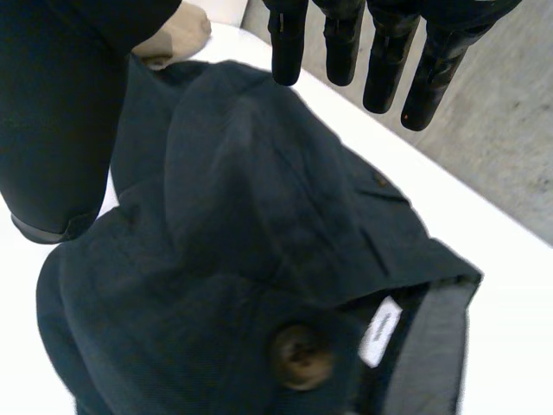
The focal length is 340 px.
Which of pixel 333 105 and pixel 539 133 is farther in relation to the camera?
pixel 333 105

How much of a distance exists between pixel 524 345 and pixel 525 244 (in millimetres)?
211

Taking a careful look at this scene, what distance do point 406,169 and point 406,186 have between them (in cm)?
5.7

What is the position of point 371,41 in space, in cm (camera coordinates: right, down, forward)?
(20.0, -33.3, 69.2)

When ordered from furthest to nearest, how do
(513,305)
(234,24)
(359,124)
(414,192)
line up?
(234,24)
(359,124)
(414,192)
(513,305)

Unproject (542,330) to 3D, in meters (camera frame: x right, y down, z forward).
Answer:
(0.322, 0.151, 0.405)

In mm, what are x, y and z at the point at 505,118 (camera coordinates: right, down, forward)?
(390, -146, 567)

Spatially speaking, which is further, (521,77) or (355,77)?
(355,77)

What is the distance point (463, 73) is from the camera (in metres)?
0.59

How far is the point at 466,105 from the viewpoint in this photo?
0.60m

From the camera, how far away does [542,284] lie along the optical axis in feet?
1.53

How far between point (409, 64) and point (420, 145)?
0.16m

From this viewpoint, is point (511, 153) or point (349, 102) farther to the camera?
point (349, 102)

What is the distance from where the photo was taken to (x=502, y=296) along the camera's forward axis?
1.379 feet

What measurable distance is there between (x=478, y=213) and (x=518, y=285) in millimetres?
142

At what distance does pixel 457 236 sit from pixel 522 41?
33.4 centimetres

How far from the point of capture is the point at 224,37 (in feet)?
2.56

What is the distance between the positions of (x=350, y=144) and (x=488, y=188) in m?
0.26

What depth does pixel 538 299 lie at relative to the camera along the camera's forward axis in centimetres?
44.0

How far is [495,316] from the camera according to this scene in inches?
15.69

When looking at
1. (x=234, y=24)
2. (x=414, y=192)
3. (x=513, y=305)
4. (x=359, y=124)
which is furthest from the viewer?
(x=234, y=24)

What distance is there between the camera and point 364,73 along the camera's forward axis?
716 mm

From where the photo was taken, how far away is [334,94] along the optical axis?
0.75m
